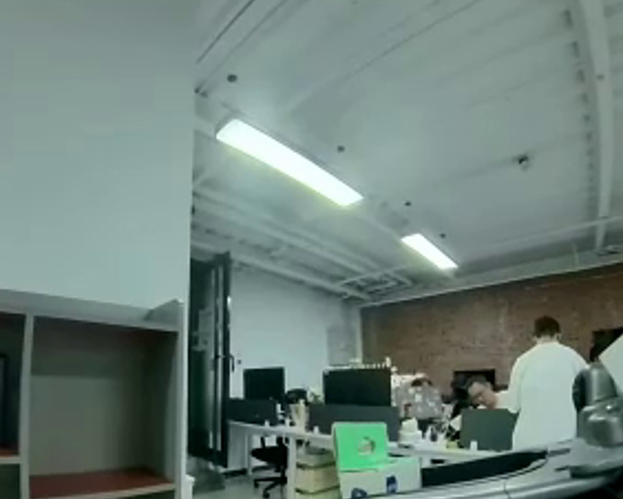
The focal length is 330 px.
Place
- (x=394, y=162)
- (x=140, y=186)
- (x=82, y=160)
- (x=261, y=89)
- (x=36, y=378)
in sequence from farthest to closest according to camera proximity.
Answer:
(x=394, y=162), (x=261, y=89), (x=140, y=186), (x=82, y=160), (x=36, y=378)

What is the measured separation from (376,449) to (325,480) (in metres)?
3.04

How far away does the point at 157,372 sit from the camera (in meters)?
0.54

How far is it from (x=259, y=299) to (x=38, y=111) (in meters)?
3.66

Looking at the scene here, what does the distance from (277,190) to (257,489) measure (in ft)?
9.84

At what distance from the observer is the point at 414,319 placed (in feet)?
17.46

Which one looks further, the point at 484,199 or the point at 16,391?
the point at 484,199

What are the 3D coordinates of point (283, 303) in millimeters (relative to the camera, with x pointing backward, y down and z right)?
(-4396, 692, -342)

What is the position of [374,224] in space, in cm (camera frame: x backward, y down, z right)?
(-343.0, -24.7, 59.9)

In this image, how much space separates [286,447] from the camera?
295.4 centimetres

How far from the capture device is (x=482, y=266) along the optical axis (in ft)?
16.78

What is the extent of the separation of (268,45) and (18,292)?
178.8 cm

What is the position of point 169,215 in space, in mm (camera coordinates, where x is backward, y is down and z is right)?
(-729, -90, -312)

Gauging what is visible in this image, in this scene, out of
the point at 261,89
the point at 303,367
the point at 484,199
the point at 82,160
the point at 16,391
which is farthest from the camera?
the point at 303,367

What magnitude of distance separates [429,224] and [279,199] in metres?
1.78

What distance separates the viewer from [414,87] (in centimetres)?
216.3

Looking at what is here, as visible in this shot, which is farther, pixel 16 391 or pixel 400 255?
pixel 400 255

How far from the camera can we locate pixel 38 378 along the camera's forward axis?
1.322 ft

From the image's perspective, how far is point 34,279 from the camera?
0.45 m

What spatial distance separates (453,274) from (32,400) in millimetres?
5470

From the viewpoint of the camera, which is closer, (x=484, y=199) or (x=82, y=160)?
(x=82, y=160)

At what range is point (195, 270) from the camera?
3.73m

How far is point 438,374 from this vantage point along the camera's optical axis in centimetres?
484.8
